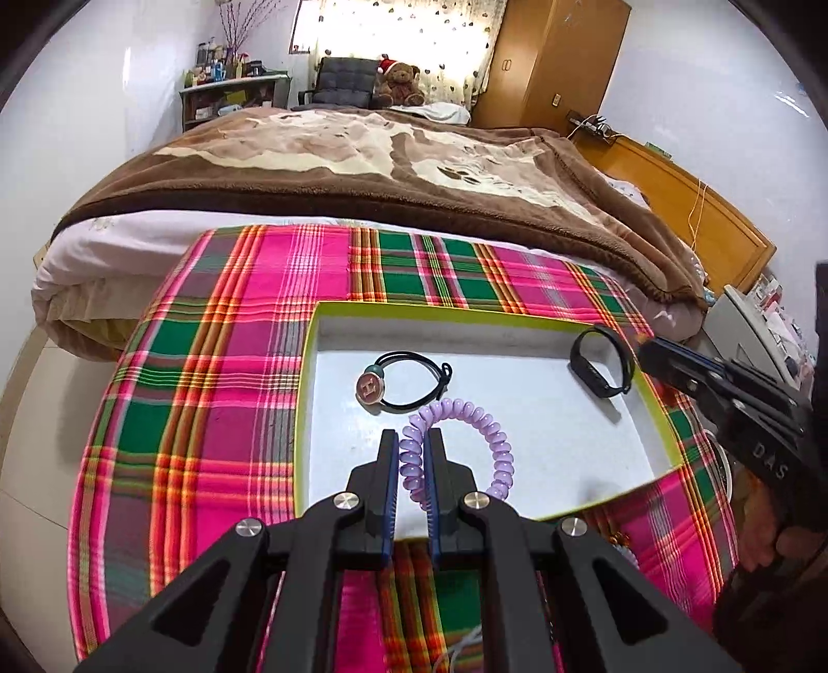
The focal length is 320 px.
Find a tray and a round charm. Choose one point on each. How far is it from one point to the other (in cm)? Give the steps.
Tray: pixel (582, 449), depth ≈ 20.8 cm
Round charm: pixel (369, 384), depth ≈ 19.8 cm
Difference across the image ≈ 16.4 cm
Depth difference = 20.8 - 19.8 = 1.0 cm
Straight-line distance = √(difference across the image² + depth difference²) = √(16.4² + 1.0²) = 16.4 cm
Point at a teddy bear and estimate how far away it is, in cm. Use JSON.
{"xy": [398, 87], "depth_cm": 168.5}
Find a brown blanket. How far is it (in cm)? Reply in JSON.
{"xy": [518, 185], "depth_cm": 89.8}
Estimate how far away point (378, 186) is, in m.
0.451
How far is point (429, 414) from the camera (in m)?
0.136
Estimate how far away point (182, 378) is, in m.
0.180
